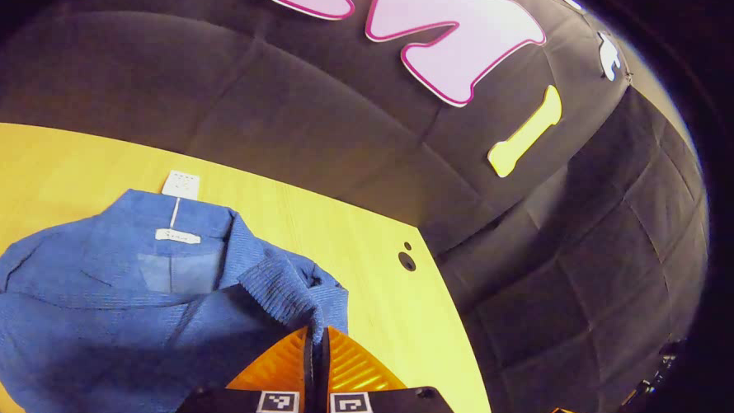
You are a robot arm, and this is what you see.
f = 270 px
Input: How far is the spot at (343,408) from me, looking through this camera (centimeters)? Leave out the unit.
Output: 5.5
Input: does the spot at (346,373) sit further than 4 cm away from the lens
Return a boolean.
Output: true
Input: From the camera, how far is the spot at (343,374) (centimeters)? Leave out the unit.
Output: 8.1
